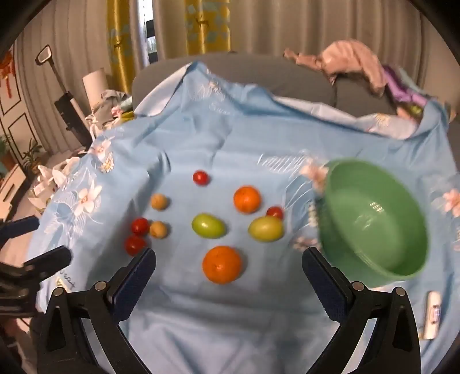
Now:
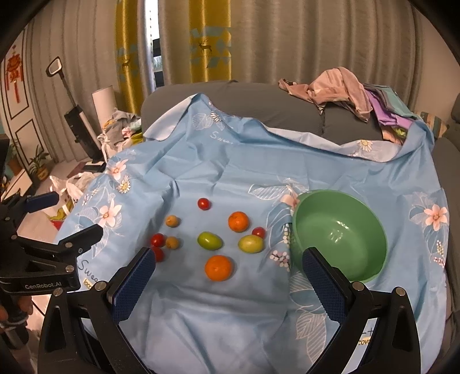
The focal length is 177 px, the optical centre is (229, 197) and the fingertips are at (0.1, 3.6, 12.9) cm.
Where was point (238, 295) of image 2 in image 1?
[251, 303]
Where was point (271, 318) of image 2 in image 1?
[301, 334]
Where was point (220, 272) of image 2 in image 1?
[225, 271]
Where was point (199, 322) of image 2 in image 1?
[196, 342]
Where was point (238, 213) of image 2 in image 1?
[247, 187]
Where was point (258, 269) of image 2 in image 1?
[279, 264]
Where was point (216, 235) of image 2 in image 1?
[218, 218]
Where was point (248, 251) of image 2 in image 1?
[263, 238]
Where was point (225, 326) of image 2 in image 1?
[233, 346]
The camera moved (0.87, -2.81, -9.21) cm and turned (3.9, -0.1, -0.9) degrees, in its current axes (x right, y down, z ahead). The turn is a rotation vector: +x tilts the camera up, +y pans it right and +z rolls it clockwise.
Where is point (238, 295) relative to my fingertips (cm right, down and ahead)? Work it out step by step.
In image 1: (251, 303)
Lens distortion: large, but it has little effect on this depth
With the camera's turn undone = (251, 303) rotated by (-3.9, 0.1, 0.9) degrees = (250, 320)
Parallax in y = 320 - 295 = 25 px
Pixels from centre = 320 - 197 = 123 px
Depth = (focal length * move down - pixels from centre * move ahead) / parallax = (177 * (-2.81) - 123 * (-9.21)) / 25 = (-497.37 - (-1132.83)) / 25 = 635.46 / 25 = 25.4 cm
Right of the camera: about 1.4 cm
Down from the camera: about 15.8 cm
From the fingertips = (right, down, depth) - fingertips = (1.4, 15.8, 25.4) - (0.1, 3.6, 12.9) = (1.3, 12.2, 12.5) cm
Between the fingers? no
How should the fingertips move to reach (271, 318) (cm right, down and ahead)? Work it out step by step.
In image 1: (301, 334)
Lens distortion: too large to triangulate
Estimated depth: about 20.9 cm
Right of the camera: about 6.2 cm
Down from the camera: about 17.6 cm
From the fingertips = (right, down, depth) - fingertips = (6.2, 17.6, 20.9) - (0.1, 3.6, 12.9) = (6.1, 14.0, 8.0) cm
Between the fingers? no
